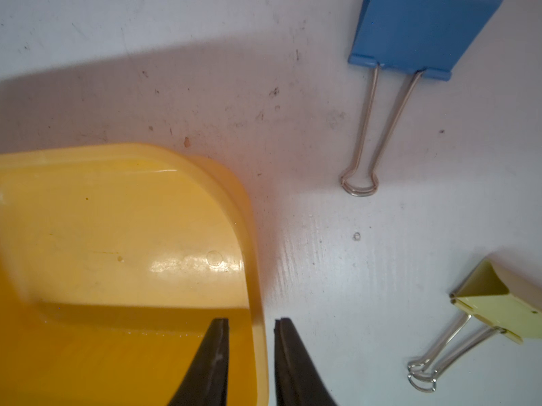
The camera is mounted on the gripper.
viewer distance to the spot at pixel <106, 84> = 0.146m
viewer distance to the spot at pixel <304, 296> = 0.174m
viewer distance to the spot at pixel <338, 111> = 0.138m
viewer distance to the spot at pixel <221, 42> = 0.133m
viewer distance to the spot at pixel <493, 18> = 0.120m
